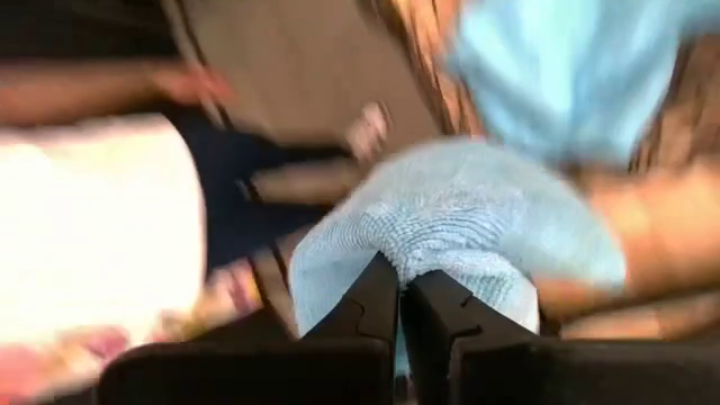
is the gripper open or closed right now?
closed, pinching something
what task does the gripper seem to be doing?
picking up or moving a cloth
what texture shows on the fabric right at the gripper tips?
fine ribbed ridges
What's the range from the camera to the point at (213, 47)? Give it in cm. Format: JSON
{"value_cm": 212.5}
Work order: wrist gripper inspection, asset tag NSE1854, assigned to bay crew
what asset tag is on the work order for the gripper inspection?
The asset tag on the work order is NSE1854.
